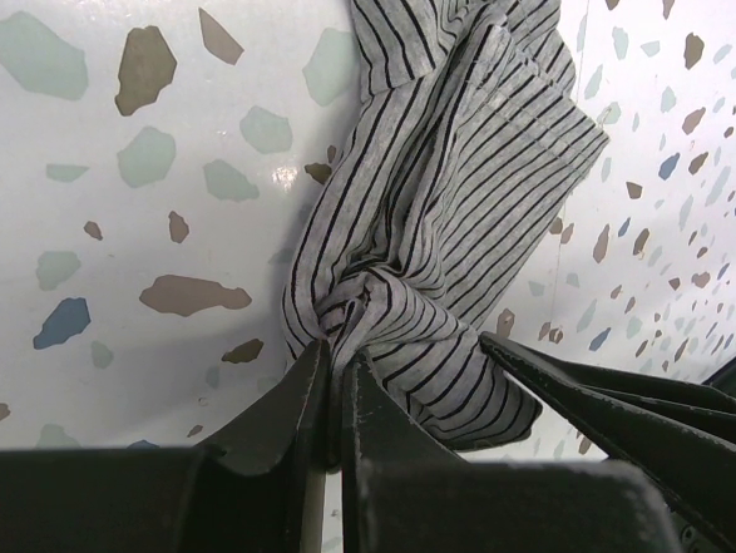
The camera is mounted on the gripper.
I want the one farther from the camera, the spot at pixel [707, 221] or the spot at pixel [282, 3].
The spot at pixel [707, 221].
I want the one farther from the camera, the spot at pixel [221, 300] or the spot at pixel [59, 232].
The spot at pixel [221, 300].
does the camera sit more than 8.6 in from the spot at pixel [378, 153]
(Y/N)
N.
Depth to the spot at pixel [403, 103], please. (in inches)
~5.4 in.
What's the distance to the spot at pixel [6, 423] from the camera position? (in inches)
~4.8 in.
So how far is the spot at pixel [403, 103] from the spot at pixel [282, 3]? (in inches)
~1.6 in.
